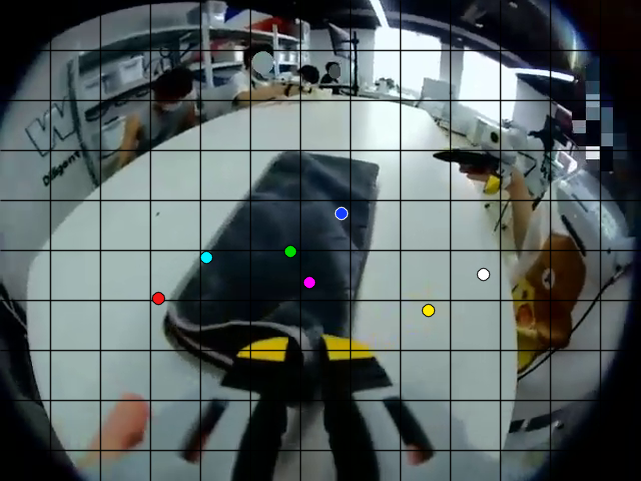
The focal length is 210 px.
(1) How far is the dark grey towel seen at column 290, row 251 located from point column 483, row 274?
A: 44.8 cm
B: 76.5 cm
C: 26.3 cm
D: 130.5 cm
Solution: C
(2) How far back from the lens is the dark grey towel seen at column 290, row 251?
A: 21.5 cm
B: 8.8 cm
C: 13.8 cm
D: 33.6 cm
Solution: A
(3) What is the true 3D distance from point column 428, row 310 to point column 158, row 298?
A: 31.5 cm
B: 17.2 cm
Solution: A
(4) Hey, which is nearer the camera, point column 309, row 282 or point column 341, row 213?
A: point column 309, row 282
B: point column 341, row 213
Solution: A
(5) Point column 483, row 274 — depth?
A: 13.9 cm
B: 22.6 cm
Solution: B
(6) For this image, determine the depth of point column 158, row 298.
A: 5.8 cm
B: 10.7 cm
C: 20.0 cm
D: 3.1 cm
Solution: C
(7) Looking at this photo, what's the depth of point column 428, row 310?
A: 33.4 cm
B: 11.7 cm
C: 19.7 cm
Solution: C
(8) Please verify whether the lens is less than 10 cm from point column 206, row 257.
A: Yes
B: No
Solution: B
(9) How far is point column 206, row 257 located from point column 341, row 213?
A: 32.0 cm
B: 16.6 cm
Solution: B
